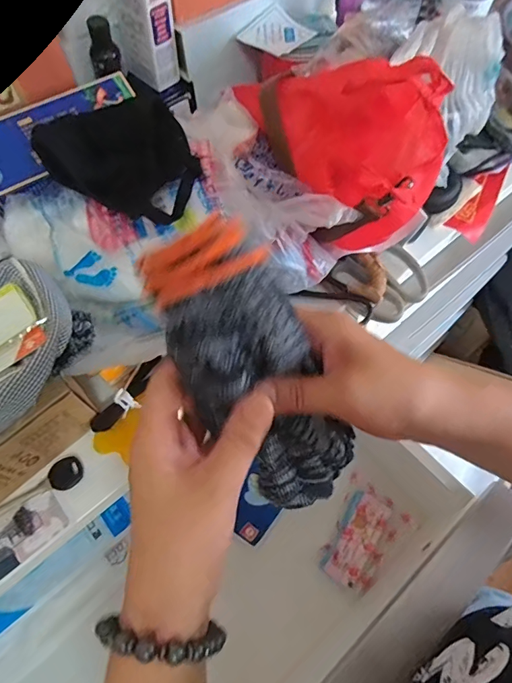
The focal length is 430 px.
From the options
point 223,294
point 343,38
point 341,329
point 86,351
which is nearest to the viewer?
point 223,294

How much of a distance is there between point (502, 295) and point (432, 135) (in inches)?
33.52

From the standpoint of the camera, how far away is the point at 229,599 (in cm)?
50.3

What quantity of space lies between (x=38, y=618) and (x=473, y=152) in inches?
26.84

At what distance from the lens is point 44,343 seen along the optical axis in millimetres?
291

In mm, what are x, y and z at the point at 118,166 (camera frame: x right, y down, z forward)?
(-110, -141, 348)

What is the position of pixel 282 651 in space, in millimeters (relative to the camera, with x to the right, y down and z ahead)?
(30, 352, 494)

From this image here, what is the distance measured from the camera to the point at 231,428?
0.726 feet

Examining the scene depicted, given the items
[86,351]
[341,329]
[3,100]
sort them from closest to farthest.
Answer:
[341,329]
[86,351]
[3,100]

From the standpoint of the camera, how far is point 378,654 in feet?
1.26

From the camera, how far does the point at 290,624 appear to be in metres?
0.51

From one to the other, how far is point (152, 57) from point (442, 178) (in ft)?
1.09

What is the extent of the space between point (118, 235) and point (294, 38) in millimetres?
297

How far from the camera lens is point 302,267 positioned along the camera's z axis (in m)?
0.39

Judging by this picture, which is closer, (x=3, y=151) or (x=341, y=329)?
(x=341, y=329)

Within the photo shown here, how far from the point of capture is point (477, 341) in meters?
1.30

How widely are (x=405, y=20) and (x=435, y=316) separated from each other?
62.7cm

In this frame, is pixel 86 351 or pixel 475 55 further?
pixel 475 55

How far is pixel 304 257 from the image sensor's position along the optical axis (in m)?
0.39

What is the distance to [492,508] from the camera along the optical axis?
1.461 feet

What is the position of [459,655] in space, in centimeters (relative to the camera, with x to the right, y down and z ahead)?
(13.9, 21.3, 29.6)

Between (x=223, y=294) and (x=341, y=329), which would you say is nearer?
(x=223, y=294)

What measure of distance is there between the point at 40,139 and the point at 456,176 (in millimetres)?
431
